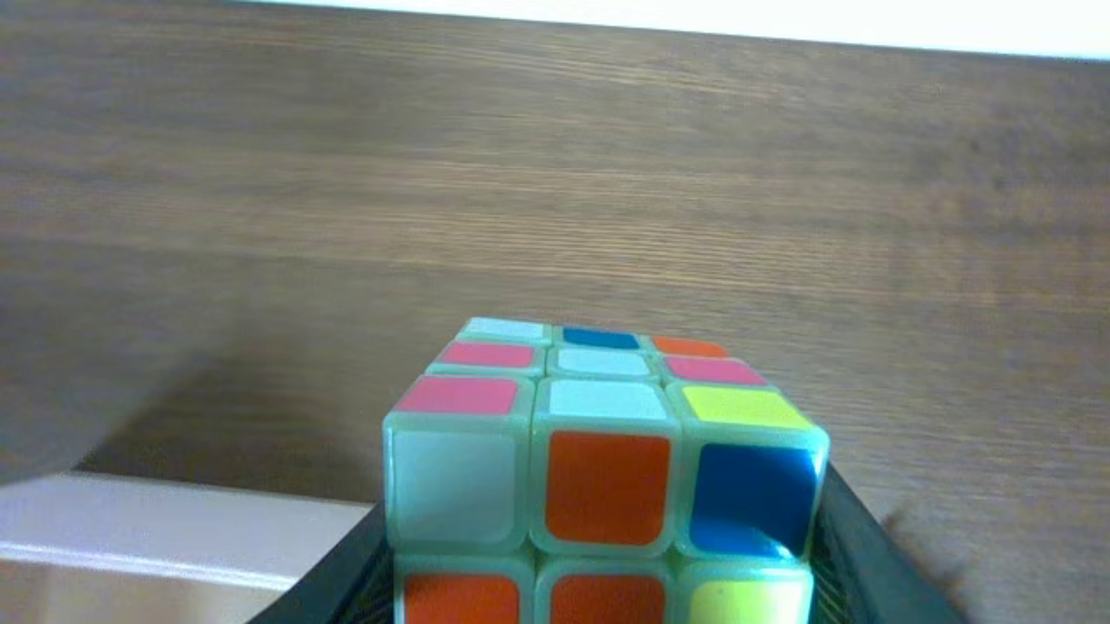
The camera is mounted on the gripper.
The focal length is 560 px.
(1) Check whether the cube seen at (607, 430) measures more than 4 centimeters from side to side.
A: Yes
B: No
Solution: B
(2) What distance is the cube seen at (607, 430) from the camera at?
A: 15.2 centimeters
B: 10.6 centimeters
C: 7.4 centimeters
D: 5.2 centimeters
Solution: C
